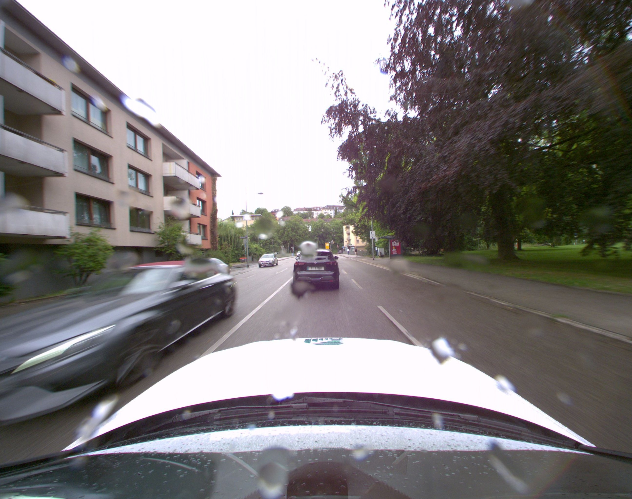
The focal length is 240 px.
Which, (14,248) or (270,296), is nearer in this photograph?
(270,296)

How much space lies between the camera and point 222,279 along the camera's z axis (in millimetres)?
5406

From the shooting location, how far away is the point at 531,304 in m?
5.79

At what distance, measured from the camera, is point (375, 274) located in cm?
1378

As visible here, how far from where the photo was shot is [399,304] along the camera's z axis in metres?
6.51

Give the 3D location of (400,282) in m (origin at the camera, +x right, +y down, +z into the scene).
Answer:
(3.63, 1.51, 10.65)

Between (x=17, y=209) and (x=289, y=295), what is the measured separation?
12811mm

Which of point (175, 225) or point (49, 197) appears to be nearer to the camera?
point (49, 197)

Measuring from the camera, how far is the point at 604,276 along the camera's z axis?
7.83 meters

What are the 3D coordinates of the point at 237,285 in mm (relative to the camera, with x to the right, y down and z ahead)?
(-2194, 974, 6224)

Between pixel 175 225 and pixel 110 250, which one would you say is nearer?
pixel 110 250

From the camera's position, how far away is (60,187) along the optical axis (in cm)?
1126

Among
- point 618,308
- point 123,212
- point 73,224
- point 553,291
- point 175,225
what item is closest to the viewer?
point 618,308

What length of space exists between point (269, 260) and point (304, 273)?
18.5 m

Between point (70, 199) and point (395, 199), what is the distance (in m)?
17.8

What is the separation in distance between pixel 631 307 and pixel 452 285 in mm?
4273

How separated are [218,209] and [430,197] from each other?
2620 cm

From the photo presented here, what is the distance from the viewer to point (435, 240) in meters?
20.3

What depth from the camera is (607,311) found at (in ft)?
16.1

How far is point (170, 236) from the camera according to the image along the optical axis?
17522mm

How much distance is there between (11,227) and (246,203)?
20472mm

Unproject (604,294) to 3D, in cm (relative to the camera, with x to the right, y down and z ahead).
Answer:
(745, 121, 621)

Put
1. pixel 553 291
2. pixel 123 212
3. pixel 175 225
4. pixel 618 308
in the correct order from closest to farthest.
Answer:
pixel 618 308, pixel 553 291, pixel 123 212, pixel 175 225
